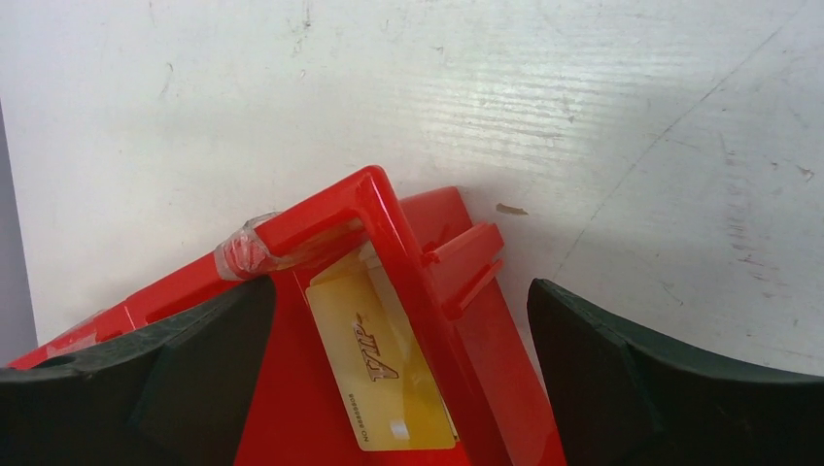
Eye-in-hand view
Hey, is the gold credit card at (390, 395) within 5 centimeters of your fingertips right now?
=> no
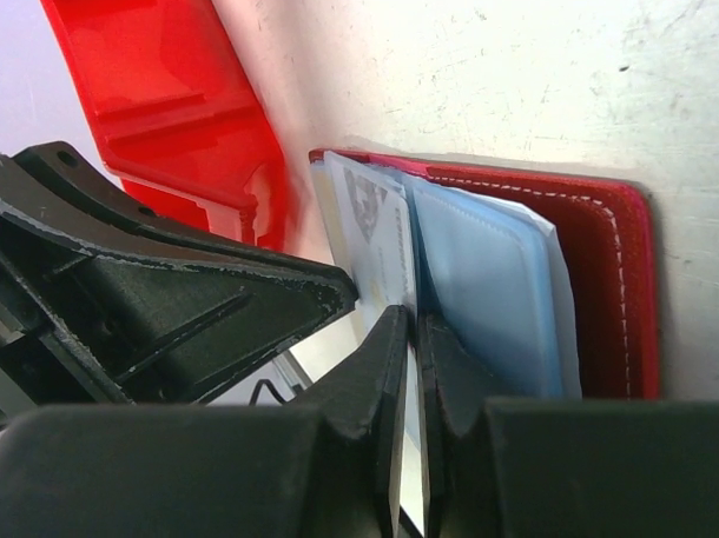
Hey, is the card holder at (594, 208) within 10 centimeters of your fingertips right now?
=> yes
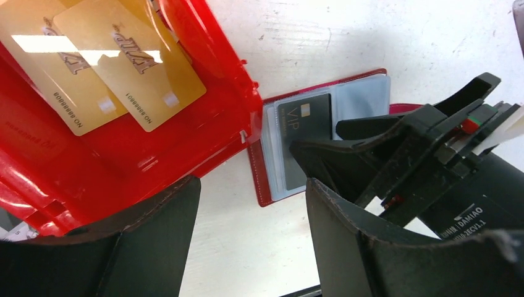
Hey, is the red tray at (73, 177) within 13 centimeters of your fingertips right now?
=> yes
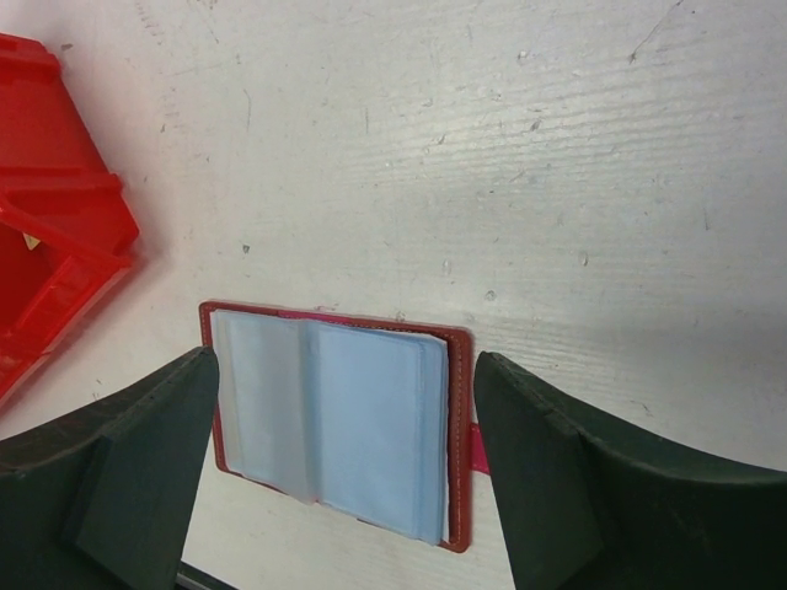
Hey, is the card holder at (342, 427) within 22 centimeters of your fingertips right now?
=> yes
